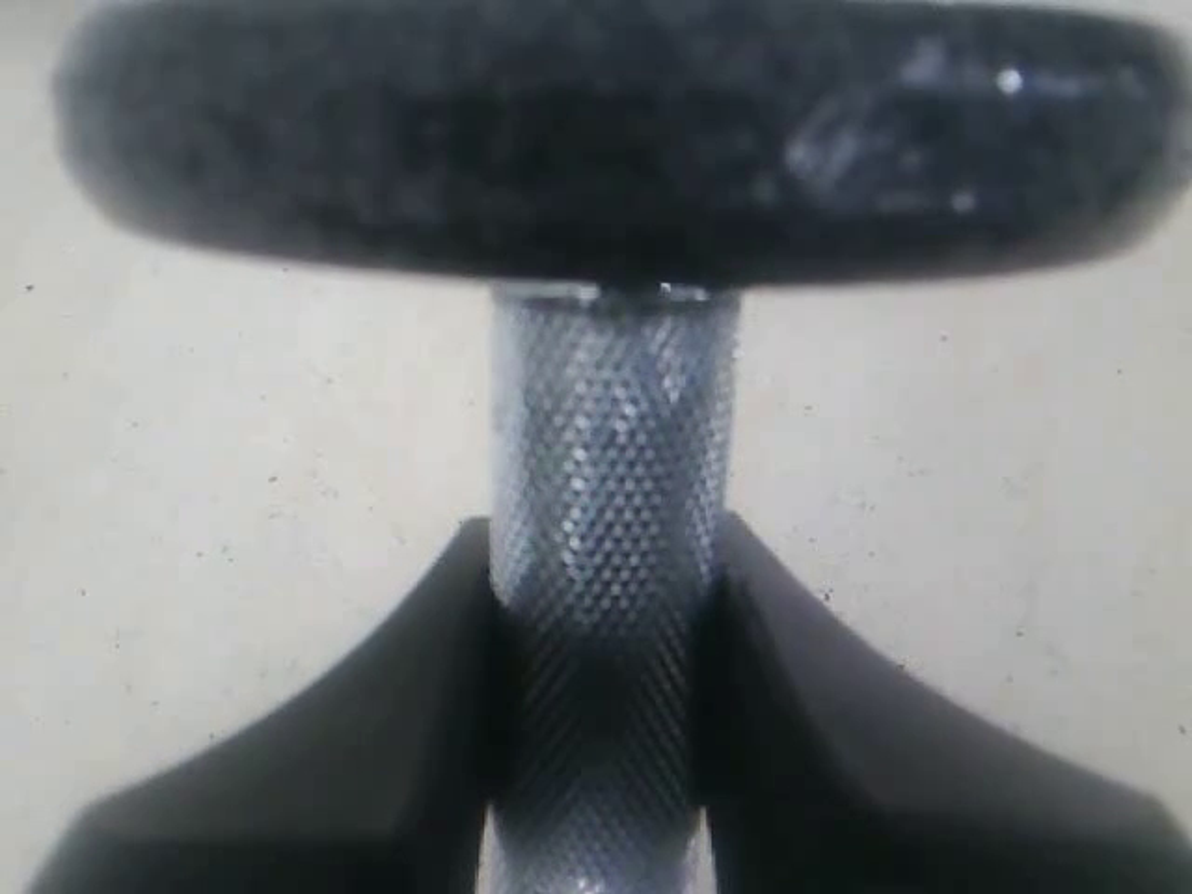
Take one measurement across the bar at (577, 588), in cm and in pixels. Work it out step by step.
True span ≈ 2.4 cm
Edge pixels: (491, 588), (707, 590)
Span in pixels = √((707 - 491)² + (590 - 588)²) = 216 px
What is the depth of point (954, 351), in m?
0.225
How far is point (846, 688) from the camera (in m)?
0.080
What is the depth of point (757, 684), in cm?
8.6
